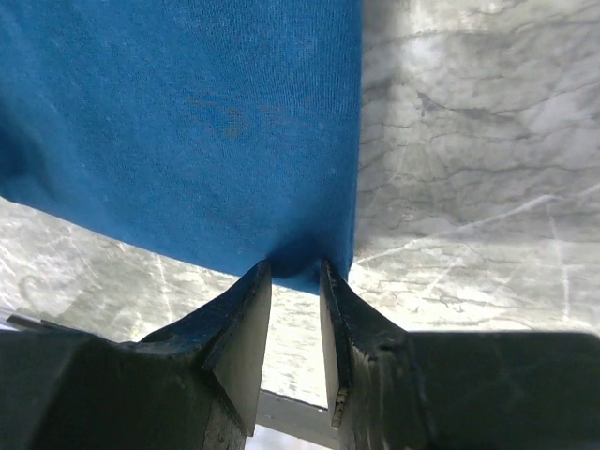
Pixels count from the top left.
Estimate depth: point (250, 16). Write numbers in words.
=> ninety-four millimetres
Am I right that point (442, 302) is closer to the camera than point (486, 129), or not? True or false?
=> false
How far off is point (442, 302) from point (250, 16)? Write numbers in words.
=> one hundred forty-two millimetres
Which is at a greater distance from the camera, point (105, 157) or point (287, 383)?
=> point (287, 383)
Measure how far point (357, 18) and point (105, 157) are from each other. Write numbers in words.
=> one hundred eight millimetres
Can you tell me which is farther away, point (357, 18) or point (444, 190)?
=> point (444, 190)
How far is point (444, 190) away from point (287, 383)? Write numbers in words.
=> two hundred sixty-three millimetres
